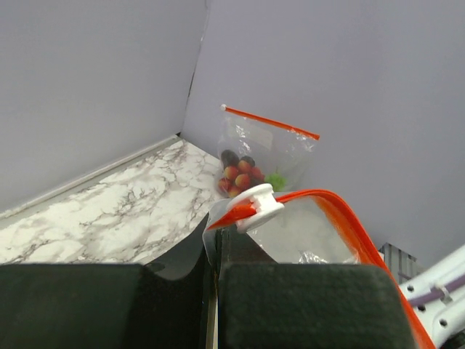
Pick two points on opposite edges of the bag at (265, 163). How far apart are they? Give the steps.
Physical span ≈ 23.9 cm
Edges: (218, 148), (303, 175)
Span in the image = √((303 - 218)² + (175 - 148)²) = 89 px
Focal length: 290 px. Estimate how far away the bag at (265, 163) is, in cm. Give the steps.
Depth = focal length × physical span / span in the image = 290 × 23.9 / 89 = 77.9 cm
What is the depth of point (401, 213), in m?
0.775
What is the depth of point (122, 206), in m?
0.640
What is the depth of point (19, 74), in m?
0.446
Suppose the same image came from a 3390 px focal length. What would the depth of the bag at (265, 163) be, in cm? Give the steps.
Depth = focal length × physical span / span in the image = 3390 × 23.9 / 89 = 910.3 cm
